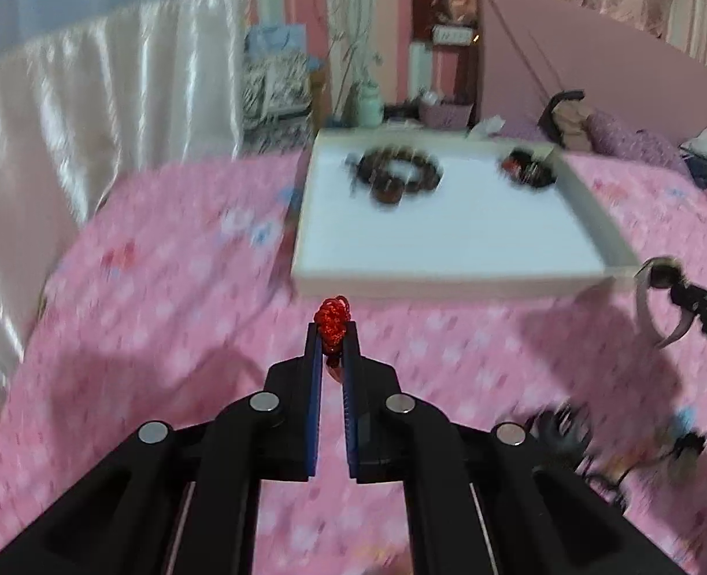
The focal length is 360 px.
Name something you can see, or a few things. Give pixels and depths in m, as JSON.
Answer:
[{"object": "white tray", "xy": [447, 248], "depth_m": 0.329}]

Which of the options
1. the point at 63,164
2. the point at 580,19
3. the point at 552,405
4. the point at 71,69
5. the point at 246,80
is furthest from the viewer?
the point at 580,19

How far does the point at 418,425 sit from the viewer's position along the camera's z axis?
7.0 centimetres

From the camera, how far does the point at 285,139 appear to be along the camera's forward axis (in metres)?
0.857

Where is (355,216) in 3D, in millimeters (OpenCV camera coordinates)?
(3, -72, 357)

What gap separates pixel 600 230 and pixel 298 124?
2.461 feet

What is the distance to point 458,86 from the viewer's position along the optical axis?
3.882 ft

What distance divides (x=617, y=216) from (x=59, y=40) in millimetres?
697

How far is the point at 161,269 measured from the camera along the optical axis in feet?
0.951

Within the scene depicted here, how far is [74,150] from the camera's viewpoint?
0.309 metres

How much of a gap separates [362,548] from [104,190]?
498 mm

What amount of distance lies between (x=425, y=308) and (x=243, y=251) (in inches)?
6.44

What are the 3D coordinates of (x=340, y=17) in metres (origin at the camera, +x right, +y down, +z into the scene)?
(-0.030, -0.909, 0.961)

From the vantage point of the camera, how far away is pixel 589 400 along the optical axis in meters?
0.222

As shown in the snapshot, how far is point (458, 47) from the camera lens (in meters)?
1.064

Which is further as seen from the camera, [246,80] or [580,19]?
[580,19]

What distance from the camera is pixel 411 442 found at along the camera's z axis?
6.7 cm

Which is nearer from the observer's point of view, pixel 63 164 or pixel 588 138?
pixel 63 164
